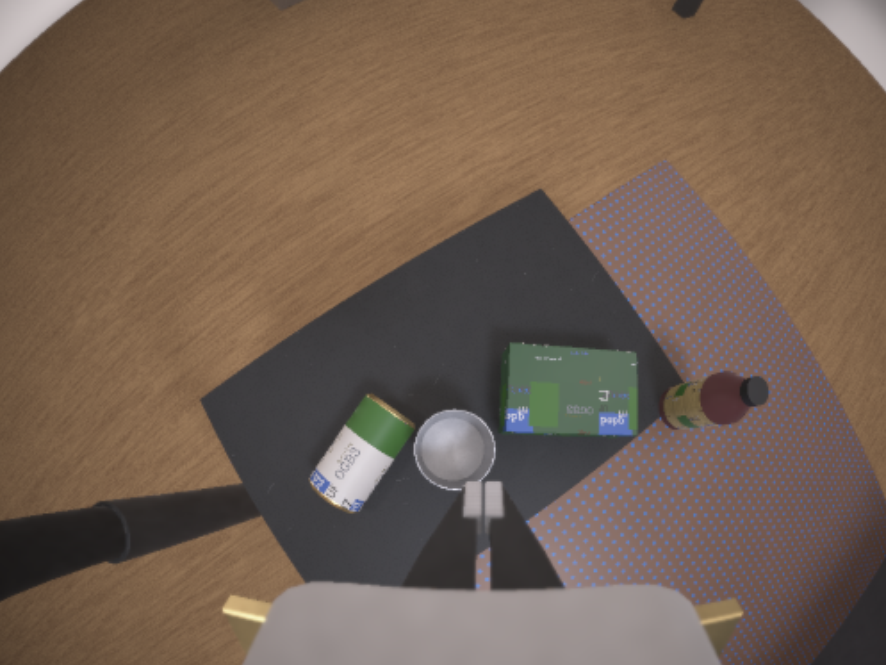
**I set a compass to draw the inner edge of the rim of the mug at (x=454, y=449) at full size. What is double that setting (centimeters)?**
7.7

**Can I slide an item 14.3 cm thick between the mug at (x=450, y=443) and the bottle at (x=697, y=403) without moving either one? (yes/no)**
Yes

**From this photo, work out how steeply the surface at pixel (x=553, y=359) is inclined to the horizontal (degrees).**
0

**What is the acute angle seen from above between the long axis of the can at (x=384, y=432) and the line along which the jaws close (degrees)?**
57

